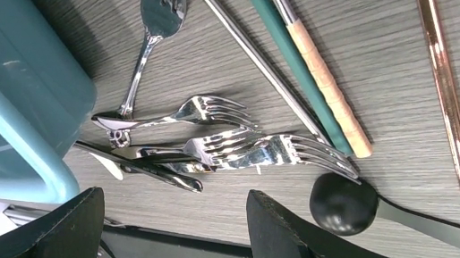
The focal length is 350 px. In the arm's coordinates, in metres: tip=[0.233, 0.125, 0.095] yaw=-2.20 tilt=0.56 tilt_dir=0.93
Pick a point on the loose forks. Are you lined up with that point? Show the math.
Loose forks: at (253, 149)
Going straight down, the gripper lands at: (253, 88)
Offset right in the picture ≈ 0.010 m
Offset up in the picture ≈ -0.042 m
Picture right, in the arm's axes = (cos(yaw), sin(yaw)) = (cos(-2.20), sin(-2.20)) = (-0.589, -0.808)
Picture up, in the arm's axes = (-sin(yaw), cos(yaw)) = (0.808, -0.589)
Move = offset right × picture right + offset up × picture up = 0.010 × (-0.589, -0.808) + (-0.042) × (0.808, -0.589) = (-0.040, 0.017) m
Goal = tip + move = (0.233, 0.125) + (-0.040, 0.017) = (0.193, 0.142) m
Distance to move = √((-0.040)² + 0.017²) = 0.043 m
Lined up (within 0.02 m)? 0.043 ≥ 0.02, so no
